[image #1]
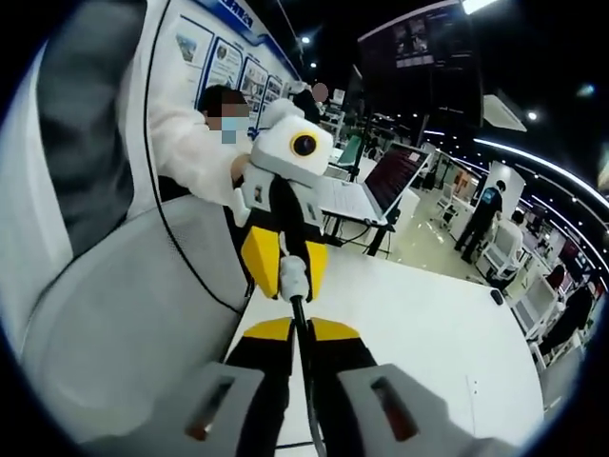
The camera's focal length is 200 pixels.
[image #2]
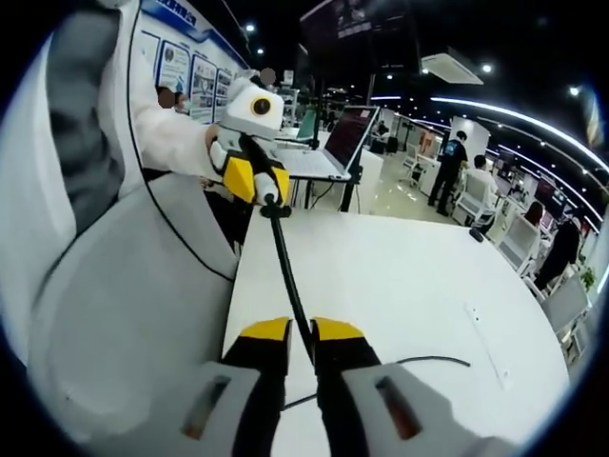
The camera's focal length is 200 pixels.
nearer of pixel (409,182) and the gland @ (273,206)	The gland @ (273,206).
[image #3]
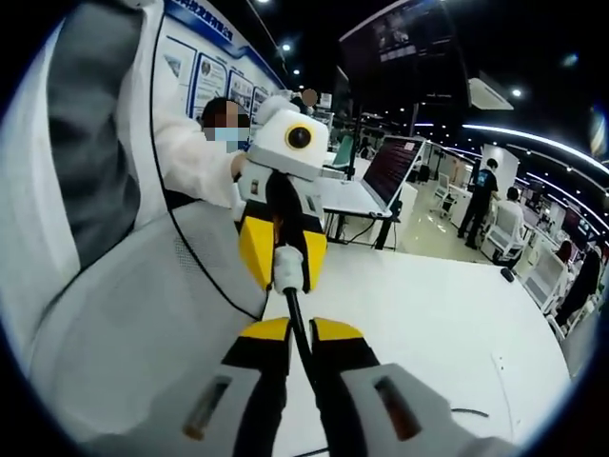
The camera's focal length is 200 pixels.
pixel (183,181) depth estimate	262 millimeters.
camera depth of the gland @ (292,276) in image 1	129 millimeters.
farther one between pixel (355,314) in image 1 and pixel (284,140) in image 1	Pixel (355,314) in image 1.
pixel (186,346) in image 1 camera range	238 millimeters.
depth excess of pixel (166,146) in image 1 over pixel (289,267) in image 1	103 millimeters.
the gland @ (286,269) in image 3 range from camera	121 millimeters.
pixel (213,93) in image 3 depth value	1888 millimeters.
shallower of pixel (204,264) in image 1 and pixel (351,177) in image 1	Pixel (204,264) in image 1.
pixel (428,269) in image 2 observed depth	504 millimeters.
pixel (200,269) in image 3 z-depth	265 millimeters.
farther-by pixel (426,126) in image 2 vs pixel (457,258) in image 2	4106 millimeters.
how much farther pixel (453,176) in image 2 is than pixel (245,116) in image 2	2515 millimeters.
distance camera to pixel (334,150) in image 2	726 millimeters.
